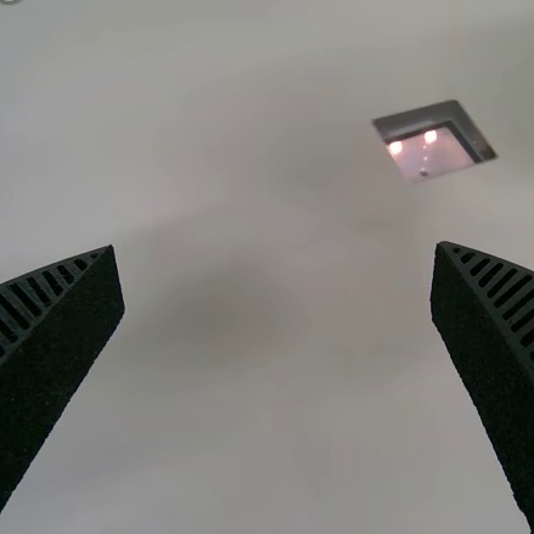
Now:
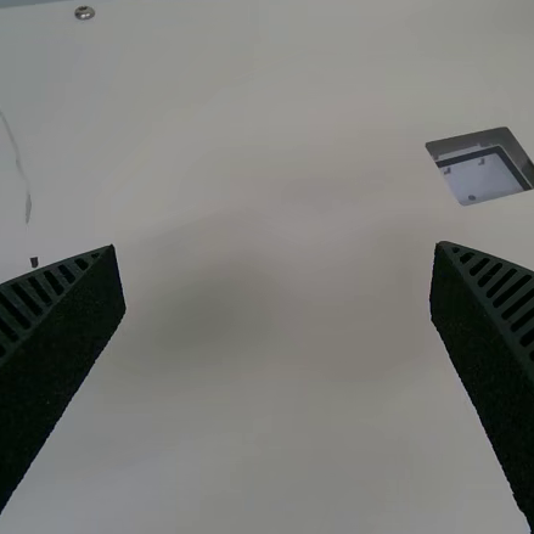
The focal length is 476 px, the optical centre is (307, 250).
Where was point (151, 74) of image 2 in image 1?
[83, 60]
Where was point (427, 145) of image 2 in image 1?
[375, 122]
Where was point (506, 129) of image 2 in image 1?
[456, 102]
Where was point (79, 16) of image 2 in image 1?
[3, 0]
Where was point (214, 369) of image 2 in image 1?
[154, 367]
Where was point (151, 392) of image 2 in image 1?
[87, 395]
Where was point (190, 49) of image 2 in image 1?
[125, 31]
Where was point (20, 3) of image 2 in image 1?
out of view
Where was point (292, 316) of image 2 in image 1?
[235, 307]
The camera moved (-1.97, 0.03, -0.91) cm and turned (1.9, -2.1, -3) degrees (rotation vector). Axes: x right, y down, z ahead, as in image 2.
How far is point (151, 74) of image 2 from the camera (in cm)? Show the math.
Match in image 1: (83, 60)
Lens distortion: small
Without the rotation = (83, 60) rotated by (-1.9, 2.1, 3) degrees = (116, 70)
Shift in x = 116 - 151 = -35 px
Pixels from centre = 116 - 307 = -191 px
Depth = (focal length · move right - pixels from centre · move ahead) / shift = (476 · (-1.97) - (-191) · (-0.91)) / (-35) = (-937.72 - 173.81) / (-35) = -1111.53 / (-35) = 31.8 cm
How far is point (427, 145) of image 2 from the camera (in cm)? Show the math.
Match in image 1: (375, 122)
Lens distortion: small
Without the rotation = (375, 122) rotated by (-1.9, 2.1, 3) degrees = (398, 142)
Shift in x = 398 - 427 = -29 px
Pixels from centre = 398 - 307 = 91 px
Depth = (focal length · move right - pixels from centre · move ahead) / shift = (476 · (-1.97) - 91 · (-0.91)) / (-29) = (-937.72 - (-82.81)) / (-29) = -854.91 / (-29) = 29.5 cm
